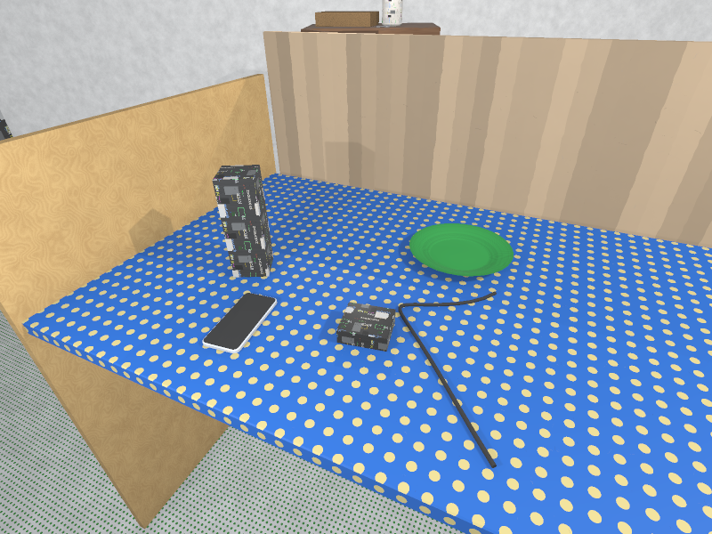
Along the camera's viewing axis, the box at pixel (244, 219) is 76.2 centimeters out.
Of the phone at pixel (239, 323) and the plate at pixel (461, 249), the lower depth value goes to the phone.
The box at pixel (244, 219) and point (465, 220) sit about 55.5 centimeters from each other.
